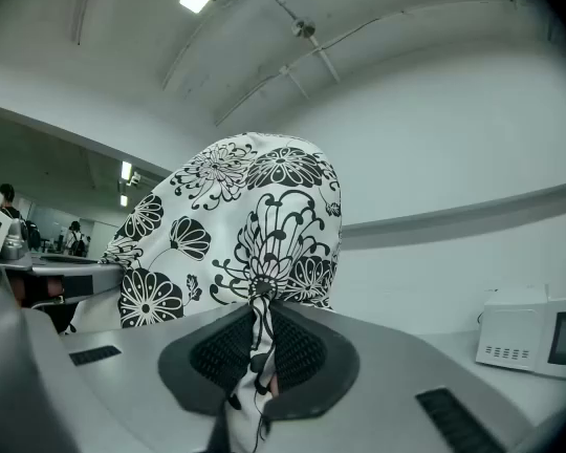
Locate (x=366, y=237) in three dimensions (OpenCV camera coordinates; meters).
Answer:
(0.312, 0.042, 0.565)

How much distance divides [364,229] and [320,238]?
53.1cm

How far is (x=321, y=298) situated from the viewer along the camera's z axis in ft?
0.38

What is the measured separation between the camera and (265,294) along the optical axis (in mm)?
102

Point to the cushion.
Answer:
[230, 224]

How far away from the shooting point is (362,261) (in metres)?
0.57

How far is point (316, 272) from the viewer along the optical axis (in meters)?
0.12

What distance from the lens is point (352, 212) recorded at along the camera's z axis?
2.005 feet

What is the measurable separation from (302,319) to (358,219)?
1.942 feet

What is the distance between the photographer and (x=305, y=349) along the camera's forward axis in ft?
0.22

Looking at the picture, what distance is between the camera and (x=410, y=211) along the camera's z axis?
0.46 m

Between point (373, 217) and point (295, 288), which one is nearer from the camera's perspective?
point (295, 288)

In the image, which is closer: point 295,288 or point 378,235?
point 295,288

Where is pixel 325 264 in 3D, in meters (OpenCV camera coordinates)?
(0.033, 0.029, 0.118)

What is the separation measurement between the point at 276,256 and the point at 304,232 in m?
0.03

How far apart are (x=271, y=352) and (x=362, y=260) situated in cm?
57.4

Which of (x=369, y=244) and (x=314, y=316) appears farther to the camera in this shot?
(x=369, y=244)

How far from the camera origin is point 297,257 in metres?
0.11
